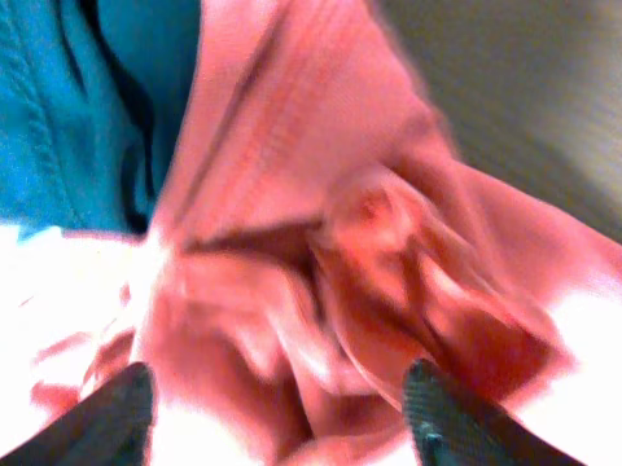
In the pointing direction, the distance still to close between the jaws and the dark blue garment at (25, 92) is 12 millimetres.
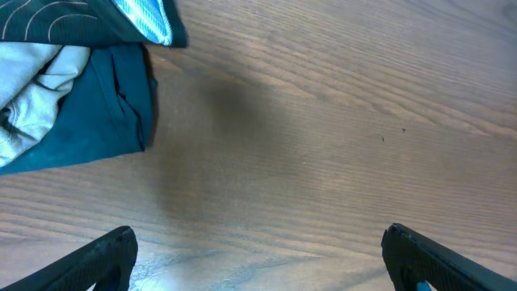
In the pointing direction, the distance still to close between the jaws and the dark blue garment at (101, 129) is 129 millimetres.
